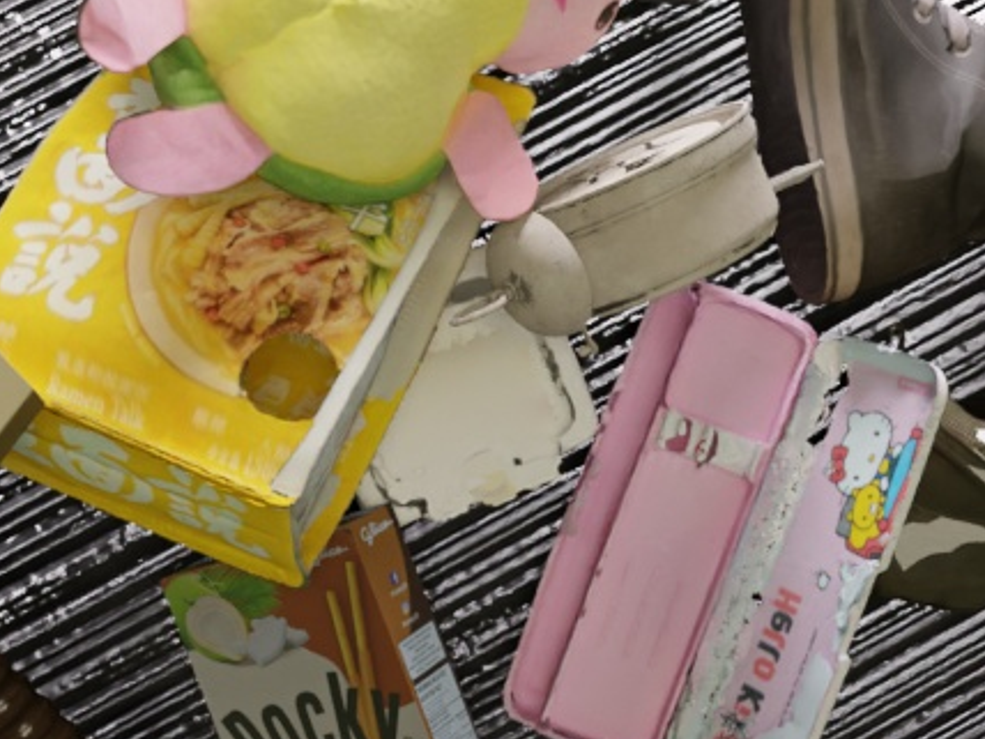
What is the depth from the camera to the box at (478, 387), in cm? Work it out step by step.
Edges: (483, 248), (362, 505)
Physical size across the line of sight ~ 11.5 cm
Size in pixels = sqrt((483 - 362)**2 + (505 - 248)**2) = 284 px
Focal length ~ 2110 px
Depth = focal length * physical size / size in pixels = 2110 * 11.5 / 284 = 85.4 cm
